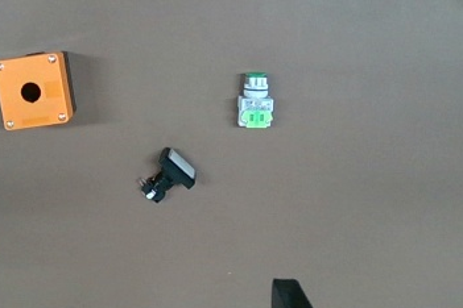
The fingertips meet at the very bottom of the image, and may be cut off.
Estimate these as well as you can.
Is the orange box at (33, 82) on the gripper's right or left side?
Easy: left.

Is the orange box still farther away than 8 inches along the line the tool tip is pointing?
Yes

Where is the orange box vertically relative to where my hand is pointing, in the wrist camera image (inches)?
Approximately 1.9 inches up.

